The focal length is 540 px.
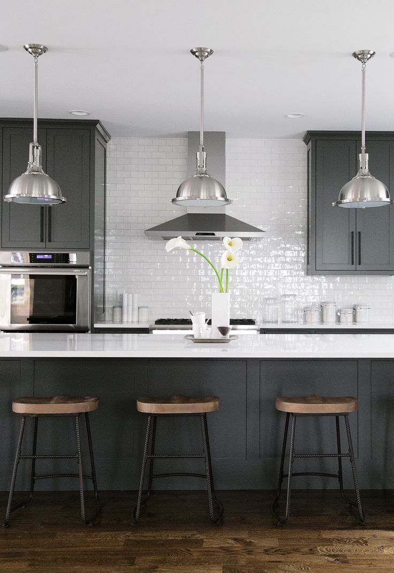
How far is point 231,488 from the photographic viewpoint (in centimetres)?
346

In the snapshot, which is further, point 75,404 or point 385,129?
point 385,129

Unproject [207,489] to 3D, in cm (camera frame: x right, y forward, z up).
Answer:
(6, 306, -115)

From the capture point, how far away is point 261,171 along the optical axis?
18.8 ft

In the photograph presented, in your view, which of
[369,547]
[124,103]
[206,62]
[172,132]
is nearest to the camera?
[369,547]

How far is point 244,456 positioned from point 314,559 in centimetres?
91

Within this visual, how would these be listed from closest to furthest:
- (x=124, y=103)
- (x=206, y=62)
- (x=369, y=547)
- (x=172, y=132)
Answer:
1. (x=369, y=547)
2. (x=206, y=62)
3. (x=124, y=103)
4. (x=172, y=132)

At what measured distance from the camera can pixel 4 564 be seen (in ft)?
8.38

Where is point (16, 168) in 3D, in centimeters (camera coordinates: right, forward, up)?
(-167, 503, 110)

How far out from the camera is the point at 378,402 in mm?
3449

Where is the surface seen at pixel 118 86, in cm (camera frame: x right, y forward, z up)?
(-60, 413, 153)

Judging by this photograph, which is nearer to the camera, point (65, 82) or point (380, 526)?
point (380, 526)

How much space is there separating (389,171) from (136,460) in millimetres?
3700

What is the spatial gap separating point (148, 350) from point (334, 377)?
126cm

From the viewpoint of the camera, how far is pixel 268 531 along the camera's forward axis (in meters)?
2.90

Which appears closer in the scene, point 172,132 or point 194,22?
point 194,22

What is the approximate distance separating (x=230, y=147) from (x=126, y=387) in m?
3.21

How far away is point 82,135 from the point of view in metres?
5.05

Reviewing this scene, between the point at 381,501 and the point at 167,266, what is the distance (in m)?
3.19

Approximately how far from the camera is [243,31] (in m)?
3.22

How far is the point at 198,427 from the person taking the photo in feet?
11.3

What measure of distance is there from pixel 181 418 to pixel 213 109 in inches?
106

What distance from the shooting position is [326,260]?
17.6 ft
